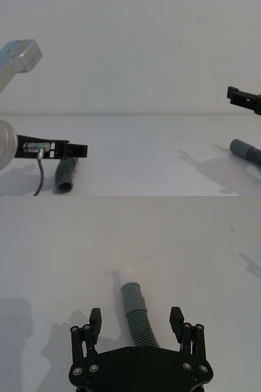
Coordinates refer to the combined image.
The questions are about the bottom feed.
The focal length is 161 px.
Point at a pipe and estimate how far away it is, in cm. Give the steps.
Location: (140, 328)
Endpoints: (124, 312), (145, 305)
Size in pixels = √((145 - 124)² + (312 - 305)²) = 22 px
Actual size ≈ 2.5 cm
Distance = focal length × actual size / size in pixels = 161 × 2.5 / 22 = 18.3 cm
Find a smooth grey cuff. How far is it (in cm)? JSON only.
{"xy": [134, 298], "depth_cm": 19.2}
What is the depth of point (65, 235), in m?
0.27
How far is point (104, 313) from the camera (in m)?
0.21
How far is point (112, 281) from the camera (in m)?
0.23
